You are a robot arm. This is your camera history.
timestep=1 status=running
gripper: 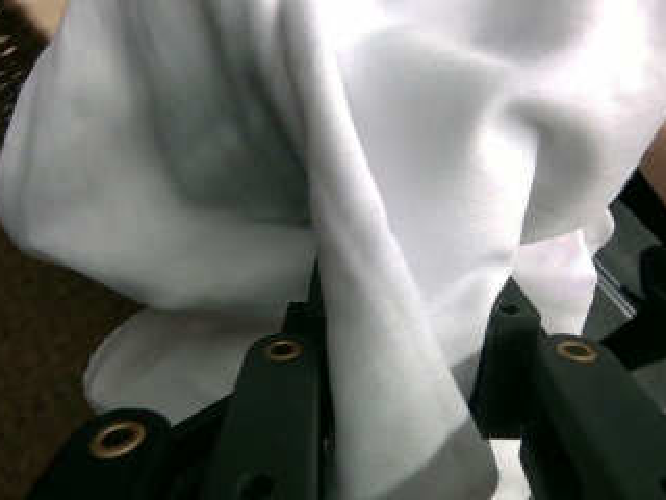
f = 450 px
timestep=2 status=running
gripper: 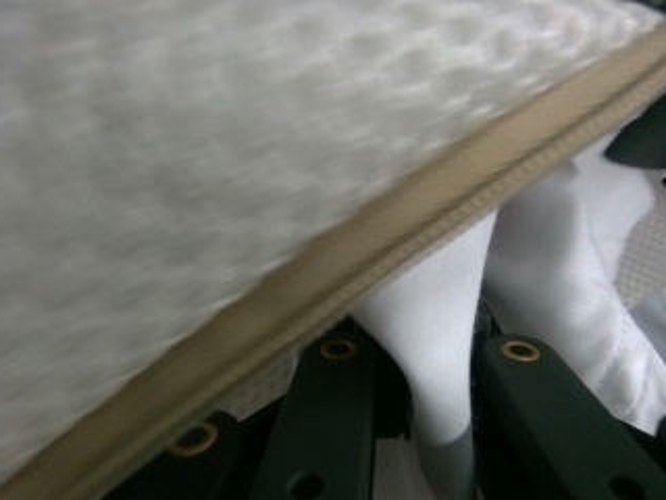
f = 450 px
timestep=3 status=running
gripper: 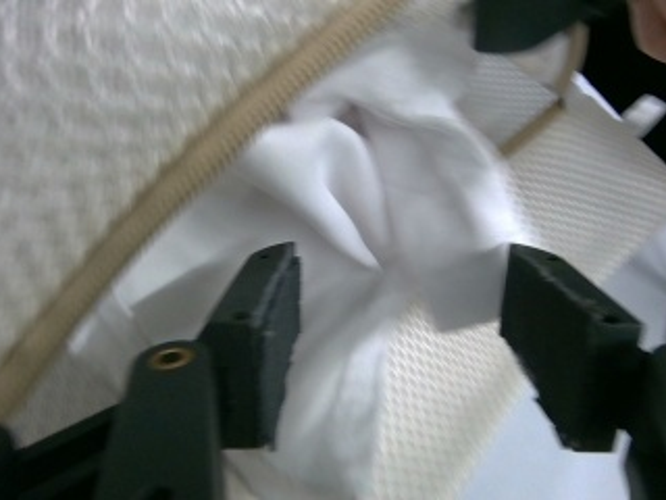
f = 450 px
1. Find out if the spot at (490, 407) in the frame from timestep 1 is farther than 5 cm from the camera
yes
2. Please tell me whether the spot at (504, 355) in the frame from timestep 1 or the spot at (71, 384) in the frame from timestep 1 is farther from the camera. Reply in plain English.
The spot at (71, 384) in the frame from timestep 1 is further away.
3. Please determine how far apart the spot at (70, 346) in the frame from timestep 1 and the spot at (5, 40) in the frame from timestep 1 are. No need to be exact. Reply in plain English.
Somewhere around 21 cm.
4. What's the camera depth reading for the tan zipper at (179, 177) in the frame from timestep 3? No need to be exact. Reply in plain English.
I'd say 9 cm.
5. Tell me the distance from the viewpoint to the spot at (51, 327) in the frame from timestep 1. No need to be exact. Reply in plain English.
Roughly 33 cm.
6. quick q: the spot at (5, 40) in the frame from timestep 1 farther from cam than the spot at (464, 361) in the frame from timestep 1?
yes
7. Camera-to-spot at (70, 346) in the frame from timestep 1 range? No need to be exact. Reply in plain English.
Estimated at 33 cm.
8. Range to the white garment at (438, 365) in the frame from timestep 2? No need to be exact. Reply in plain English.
The camera is 7 cm from the white garment at (438, 365) in the frame from timestep 2.
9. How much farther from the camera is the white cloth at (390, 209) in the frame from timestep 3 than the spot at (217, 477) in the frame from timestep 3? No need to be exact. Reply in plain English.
by 7 cm
